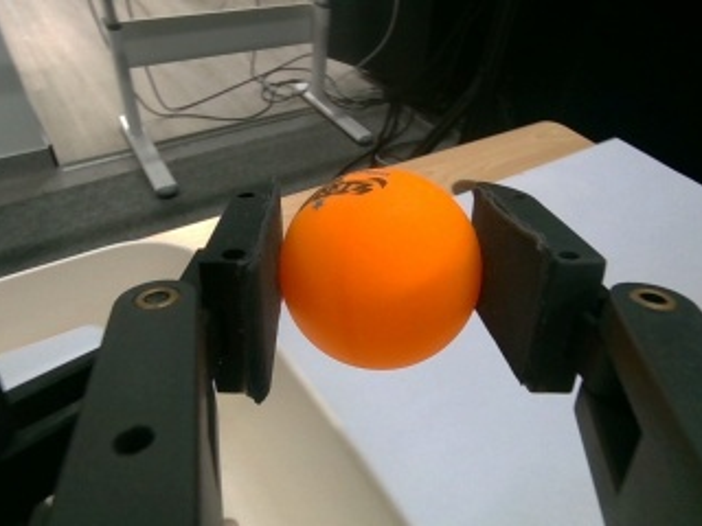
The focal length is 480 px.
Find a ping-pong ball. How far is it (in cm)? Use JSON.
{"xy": [380, 261], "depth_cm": 9.6}
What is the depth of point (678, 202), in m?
0.537
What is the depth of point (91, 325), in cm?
20.6
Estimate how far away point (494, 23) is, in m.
1.441
